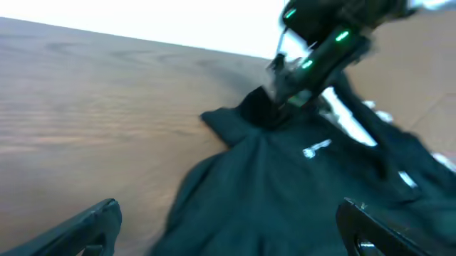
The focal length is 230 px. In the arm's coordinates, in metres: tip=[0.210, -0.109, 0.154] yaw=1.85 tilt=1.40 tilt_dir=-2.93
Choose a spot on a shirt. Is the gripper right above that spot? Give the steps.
Shirt: pixel (286, 199)
Spot straight below the gripper: below the image
Error right in the image: about 0.156 m
Error up in the image: about 0.155 m
Image right, in the arm's axes = (cos(yaw), sin(yaw)) = (cos(1.85), sin(1.85)) = (-0.276, 0.961)
Image up, in the arm's axes = (-sin(yaw), cos(yaw)) = (-0.961, -0.276)
Move = error right * image right + error up * image up = 0.156 * (-0.276, 0.961) + 0.155 * (-0.961, -0.276) = (-0.192, 0.107) m
New position = tip + move = (0.210, -0.109) + (-0.192, 0.107) = (0.018, -0.002) m
Distance to move = sqrt((-0.192)^2 + 0.107^2) = 0.220 m
Lined up (within 0.02 m)? 0.220 >= 0.02, so no
